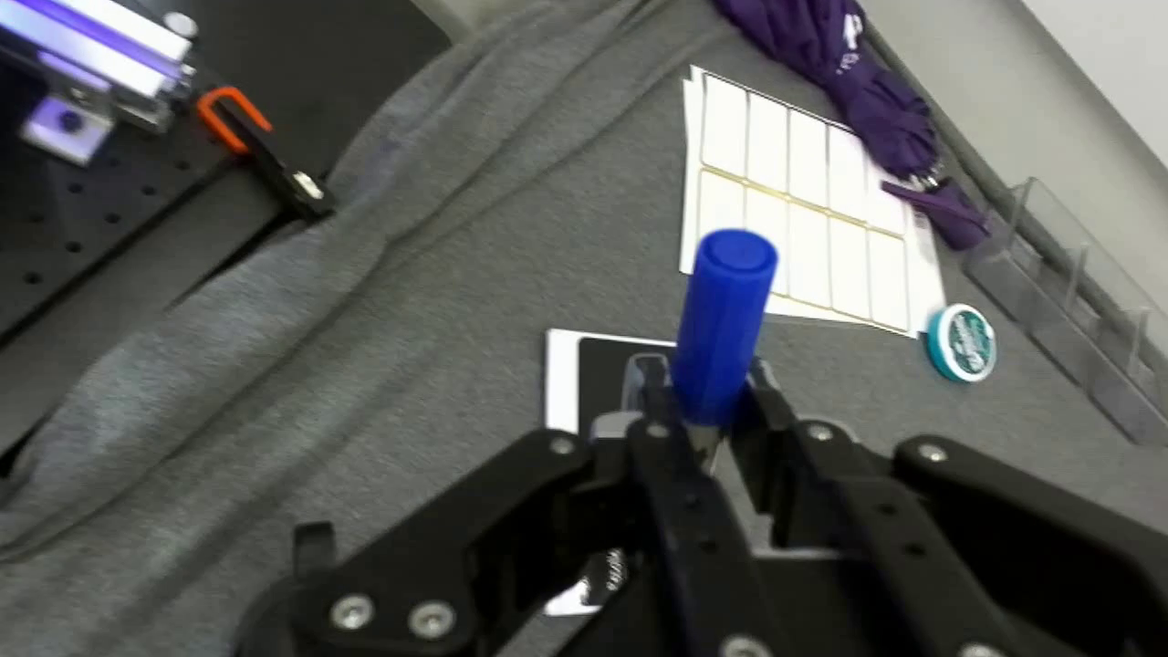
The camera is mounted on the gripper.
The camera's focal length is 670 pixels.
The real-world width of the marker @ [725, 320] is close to 1.7 cm.
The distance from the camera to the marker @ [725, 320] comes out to 13.9 cm.
